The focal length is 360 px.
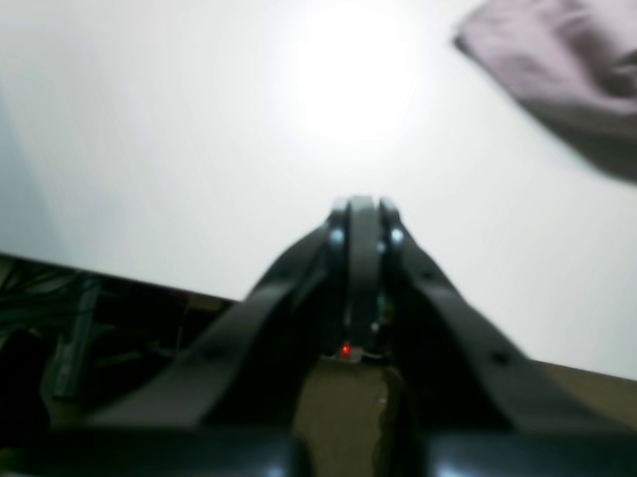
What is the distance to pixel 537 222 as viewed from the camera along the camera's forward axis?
201mm

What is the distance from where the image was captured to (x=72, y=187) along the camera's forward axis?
20.7 cm

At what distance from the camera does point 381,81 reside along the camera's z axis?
8.26 inches

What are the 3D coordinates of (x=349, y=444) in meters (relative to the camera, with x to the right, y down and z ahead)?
(0.081, 0.529, 0.914)

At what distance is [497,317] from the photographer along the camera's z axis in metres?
0.20

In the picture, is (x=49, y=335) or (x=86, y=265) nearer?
(x=86, y=265)

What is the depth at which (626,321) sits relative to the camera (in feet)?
0.64

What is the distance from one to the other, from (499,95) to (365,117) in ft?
0.28

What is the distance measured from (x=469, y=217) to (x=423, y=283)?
0.453ft

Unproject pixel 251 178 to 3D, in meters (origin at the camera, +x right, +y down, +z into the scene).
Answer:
(-0.036, -0.033, 0.206)

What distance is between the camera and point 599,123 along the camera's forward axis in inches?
7.91

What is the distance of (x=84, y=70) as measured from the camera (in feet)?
0.70

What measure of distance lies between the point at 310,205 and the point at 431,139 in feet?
0.27

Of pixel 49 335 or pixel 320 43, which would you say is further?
pixel 49 335

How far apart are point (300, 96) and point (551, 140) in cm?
15.3

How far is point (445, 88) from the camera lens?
0.21 metres

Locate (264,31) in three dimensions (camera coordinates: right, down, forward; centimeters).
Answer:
(-3.0, -12.0, 21.3)

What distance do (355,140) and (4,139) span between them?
0.621 feet

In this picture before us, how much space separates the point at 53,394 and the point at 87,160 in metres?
0.95

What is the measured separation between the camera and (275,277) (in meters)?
0.09

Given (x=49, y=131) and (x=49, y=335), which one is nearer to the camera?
(x=49, y=131)
